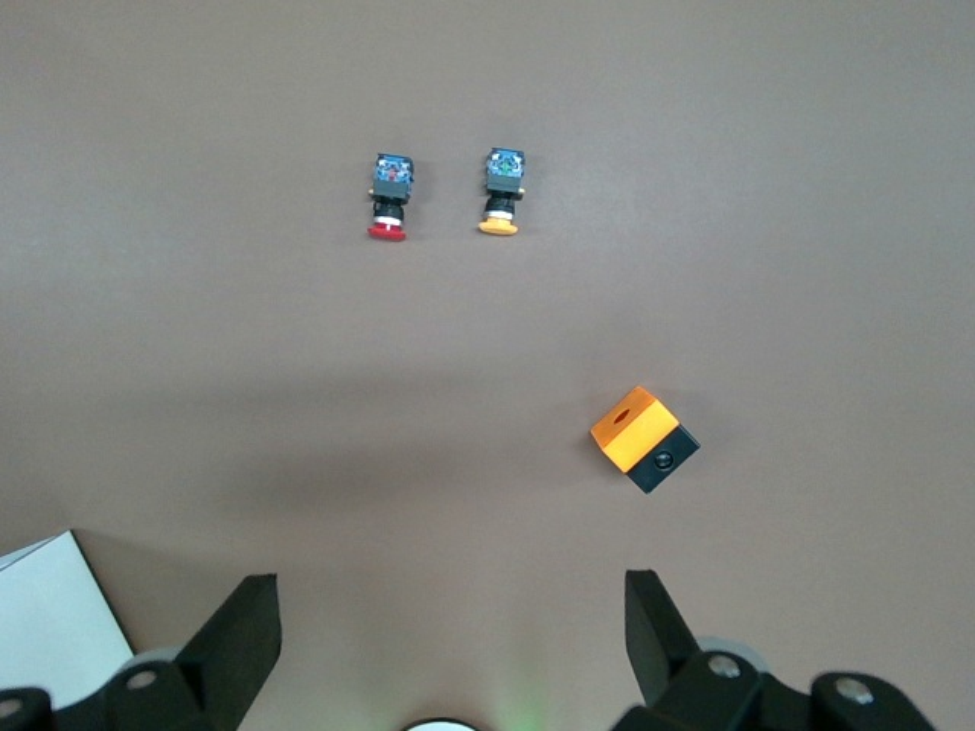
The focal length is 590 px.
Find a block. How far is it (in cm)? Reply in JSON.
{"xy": [645, 440], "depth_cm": 56.3}
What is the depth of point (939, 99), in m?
0.584
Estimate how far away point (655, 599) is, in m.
0.130
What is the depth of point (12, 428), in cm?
63.7
